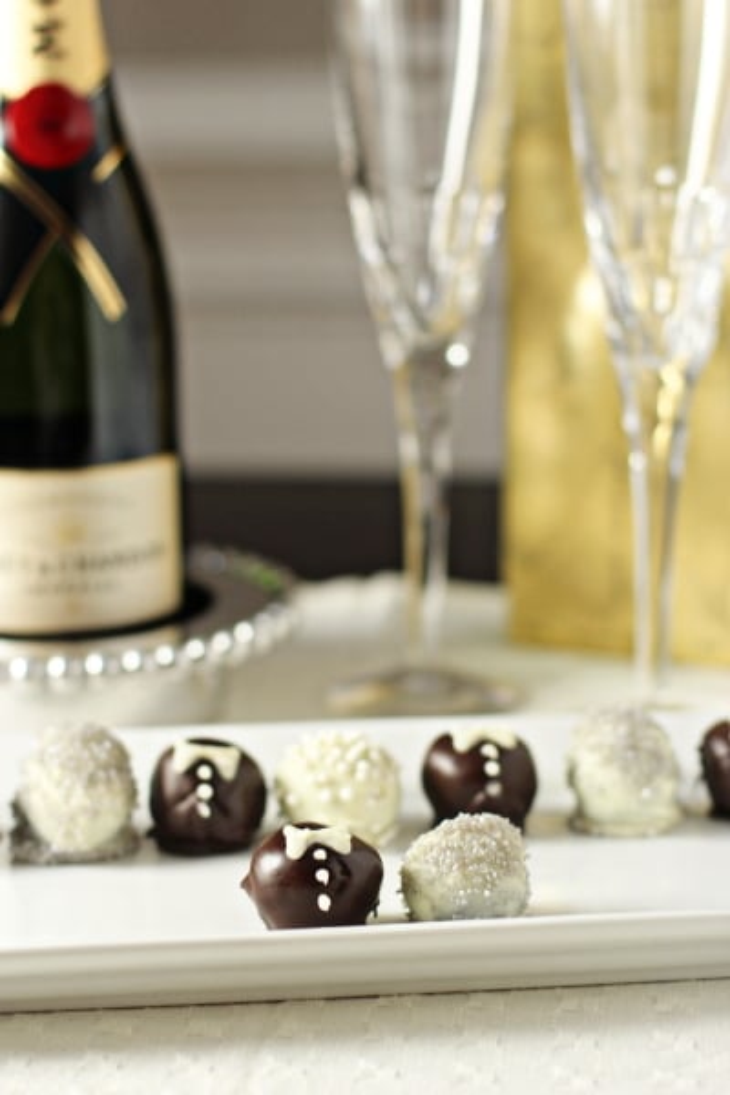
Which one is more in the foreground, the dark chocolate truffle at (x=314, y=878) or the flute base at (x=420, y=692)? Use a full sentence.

When the dark chocolate truffle at (x=314, y=878) and the flute base at (x=420, y=692) are compared by distance to the camera, the closer is the dark chocolate truffle.

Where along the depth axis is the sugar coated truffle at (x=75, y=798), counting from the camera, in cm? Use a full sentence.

The range from the camera to the sugar coated truffle at (x=75, y=798) is 72.1 cm.

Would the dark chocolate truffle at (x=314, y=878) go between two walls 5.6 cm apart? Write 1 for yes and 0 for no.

1

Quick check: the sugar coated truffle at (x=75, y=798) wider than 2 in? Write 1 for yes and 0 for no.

0

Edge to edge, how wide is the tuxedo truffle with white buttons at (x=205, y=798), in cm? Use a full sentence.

To fit around the tuxedo truffle with white buttons at (x=205, y=798), the fingers should spread 3.0 cm.

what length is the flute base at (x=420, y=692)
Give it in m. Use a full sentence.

Tip to tip, the flute base at (x=420, y=692) measures about 0.063 m.

